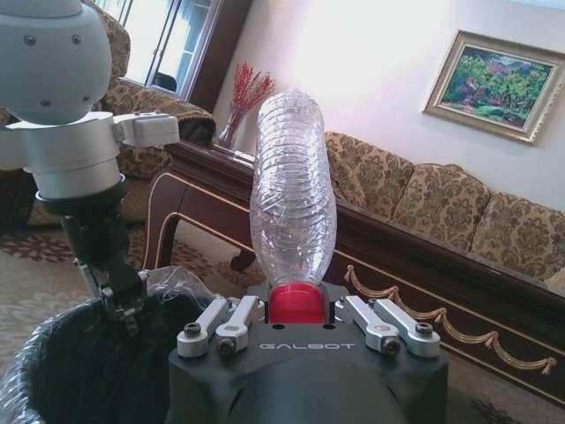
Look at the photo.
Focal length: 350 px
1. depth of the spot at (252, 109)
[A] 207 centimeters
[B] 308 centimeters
B
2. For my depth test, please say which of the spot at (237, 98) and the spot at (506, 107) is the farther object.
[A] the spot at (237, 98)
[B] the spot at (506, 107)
A
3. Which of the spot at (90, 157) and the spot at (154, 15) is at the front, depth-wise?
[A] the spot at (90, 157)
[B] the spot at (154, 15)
A
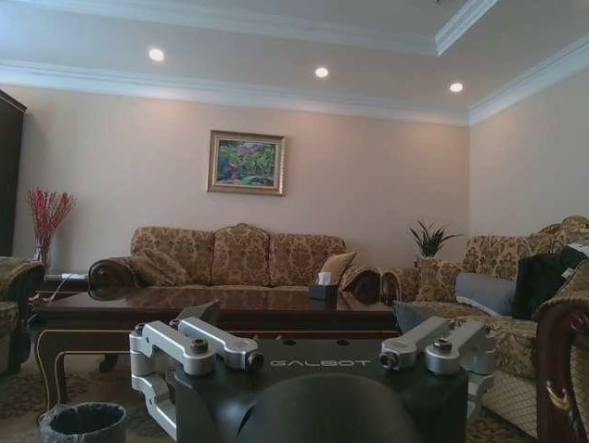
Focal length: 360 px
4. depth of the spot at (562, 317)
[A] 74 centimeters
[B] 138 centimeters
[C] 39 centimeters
B
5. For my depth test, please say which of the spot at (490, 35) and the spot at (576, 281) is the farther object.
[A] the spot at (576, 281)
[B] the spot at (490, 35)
B
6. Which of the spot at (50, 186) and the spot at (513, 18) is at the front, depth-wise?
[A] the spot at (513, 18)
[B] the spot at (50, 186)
A
